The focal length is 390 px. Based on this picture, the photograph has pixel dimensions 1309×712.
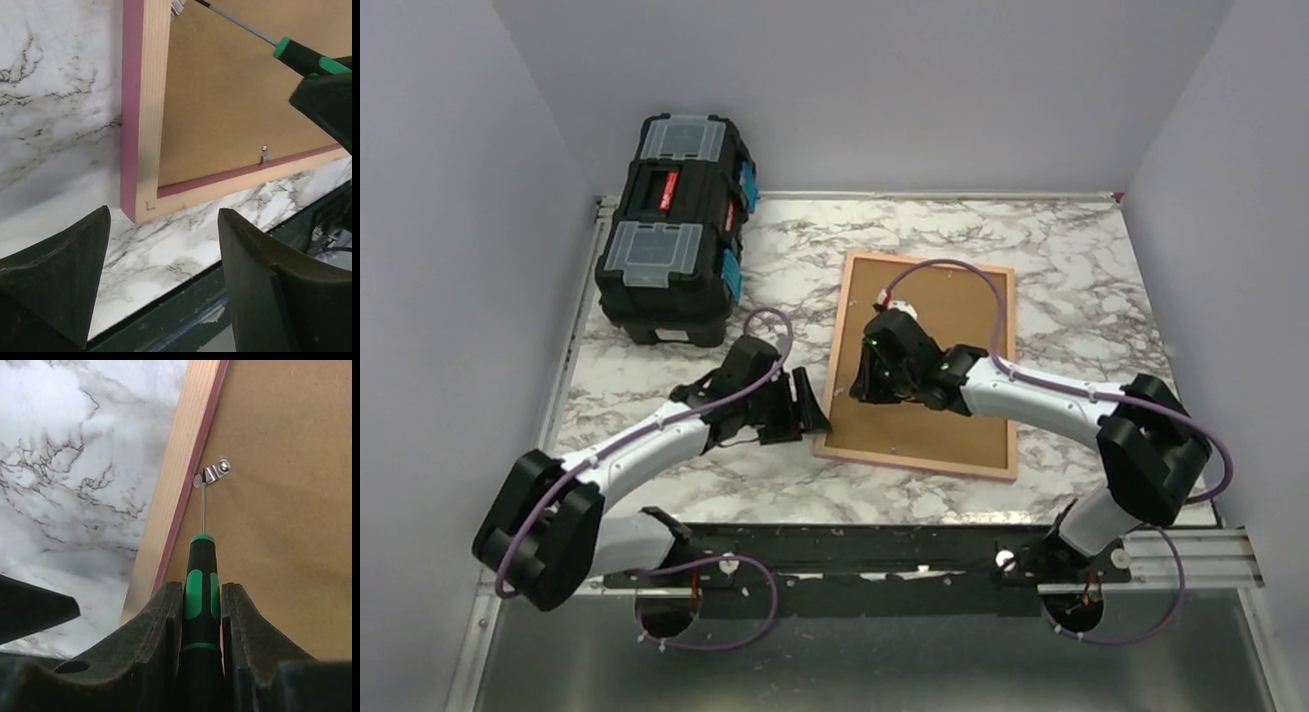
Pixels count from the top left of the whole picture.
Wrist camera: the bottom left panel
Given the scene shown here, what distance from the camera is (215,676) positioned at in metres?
0.103

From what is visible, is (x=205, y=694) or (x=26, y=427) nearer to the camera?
(x=205, y=694)

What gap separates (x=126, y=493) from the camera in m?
0.245

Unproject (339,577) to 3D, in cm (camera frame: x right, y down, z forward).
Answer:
(8.0, 2.0, 18.2)

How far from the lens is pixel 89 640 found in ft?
0.954

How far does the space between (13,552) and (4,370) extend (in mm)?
127

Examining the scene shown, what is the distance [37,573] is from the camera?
0.299 meters

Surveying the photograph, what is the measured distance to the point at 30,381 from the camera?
0.261m

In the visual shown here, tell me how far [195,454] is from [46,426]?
11.8 centimetres

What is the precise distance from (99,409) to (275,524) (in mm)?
128

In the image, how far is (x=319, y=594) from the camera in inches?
7.42

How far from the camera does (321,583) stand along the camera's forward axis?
7.35 inches

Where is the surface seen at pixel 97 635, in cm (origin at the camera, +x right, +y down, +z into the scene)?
(-5.5, 7.0, 28.5)

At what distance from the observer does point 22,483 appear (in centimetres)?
28.6

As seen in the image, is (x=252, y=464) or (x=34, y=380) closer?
(x=252, y=464)

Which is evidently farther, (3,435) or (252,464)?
(3,435)

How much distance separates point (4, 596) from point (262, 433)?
160 mm

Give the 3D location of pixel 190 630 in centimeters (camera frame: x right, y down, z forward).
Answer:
(0.4, 2.8, 11.6)

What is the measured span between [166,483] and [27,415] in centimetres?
12.3

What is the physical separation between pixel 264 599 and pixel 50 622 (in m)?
0.125

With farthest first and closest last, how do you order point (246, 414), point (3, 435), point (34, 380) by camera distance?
point (3, 435) > point (34, 380) > point (246, 414)

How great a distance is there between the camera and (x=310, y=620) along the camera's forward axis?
0.194 m

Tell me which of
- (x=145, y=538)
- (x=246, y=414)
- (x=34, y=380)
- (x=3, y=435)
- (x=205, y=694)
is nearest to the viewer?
(x=205, y=694)
